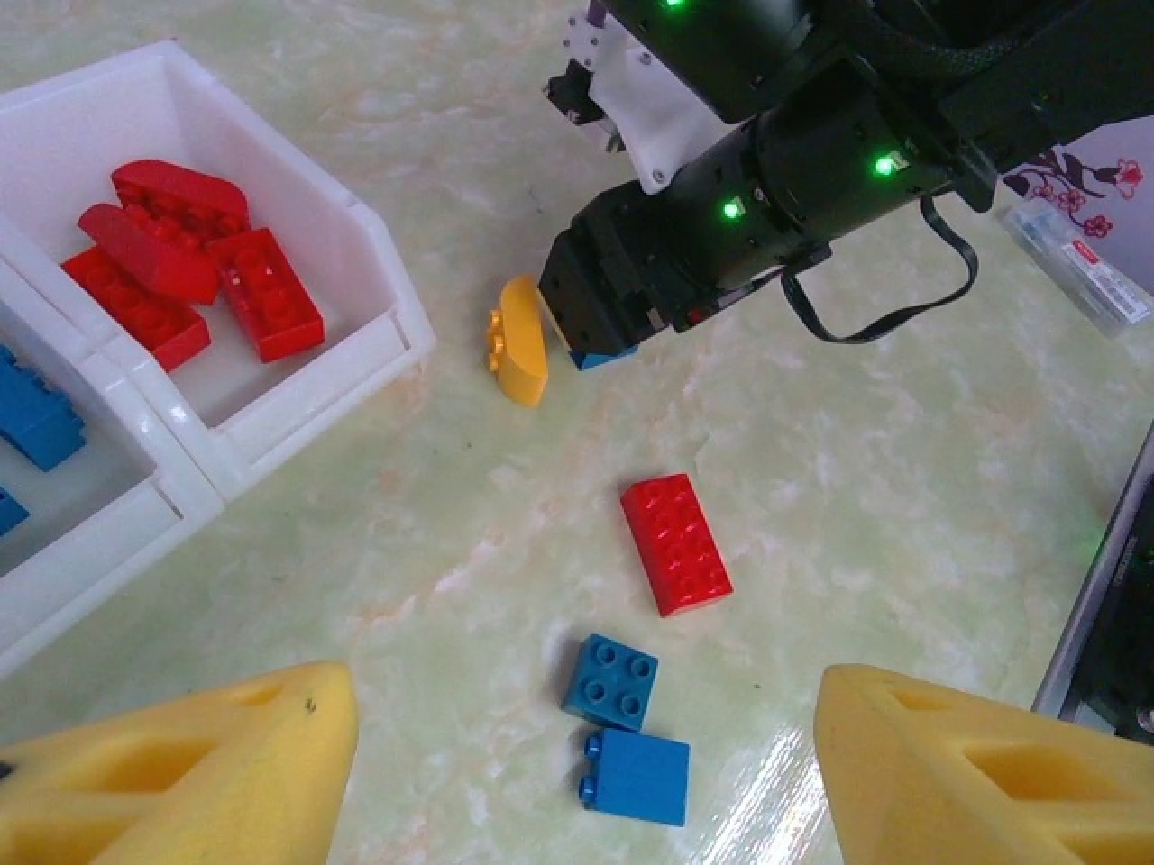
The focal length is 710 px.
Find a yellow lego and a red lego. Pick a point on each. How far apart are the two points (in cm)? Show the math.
Yellow lego: at (518, 361), depth ≈ 34.9 cm
Red lego: at (682, 563), depth ≈ 33.4 cm
Difference across the image ≈ 12.4 cm
Depth difference = 34.9 - 33.4 = 1.5 cm
Total distance = √(difference across the image² + depth difference²) = √(12.4² + 1.5²) = 12.5 cm
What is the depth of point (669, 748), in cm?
29.6
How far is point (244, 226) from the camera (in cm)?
35.2
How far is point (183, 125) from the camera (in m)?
0.34
